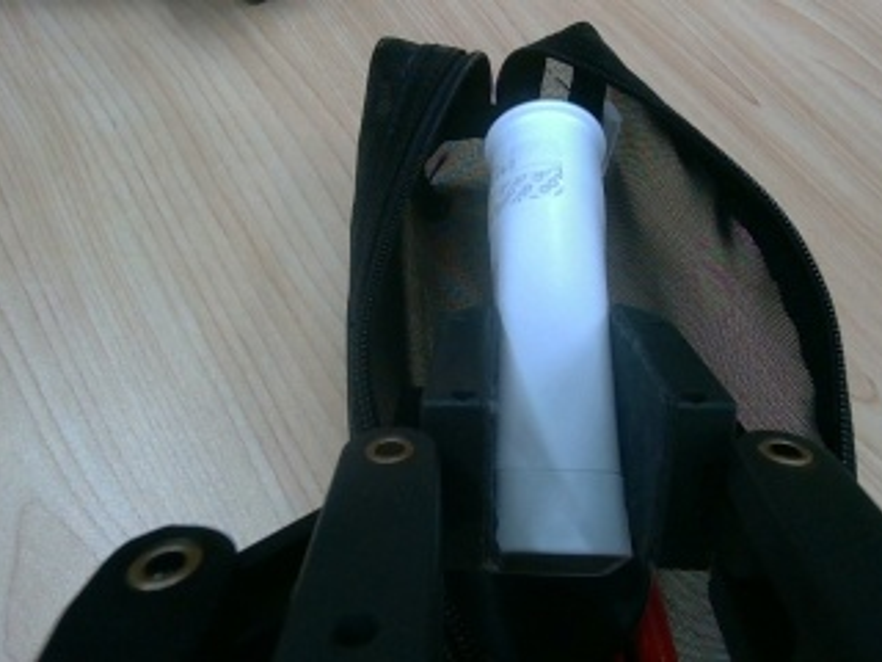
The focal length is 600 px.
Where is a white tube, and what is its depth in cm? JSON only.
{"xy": [560, 481], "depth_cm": 9.0}
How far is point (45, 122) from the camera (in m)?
0.206
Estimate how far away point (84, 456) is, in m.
0.157
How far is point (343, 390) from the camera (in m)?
0.173
